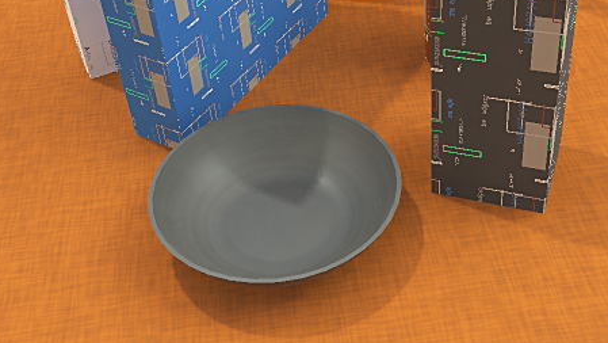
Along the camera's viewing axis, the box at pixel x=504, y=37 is 54.4 cm out.
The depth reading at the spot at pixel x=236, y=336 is 57.6 cm.
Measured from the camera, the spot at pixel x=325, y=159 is 66.7 cm away.
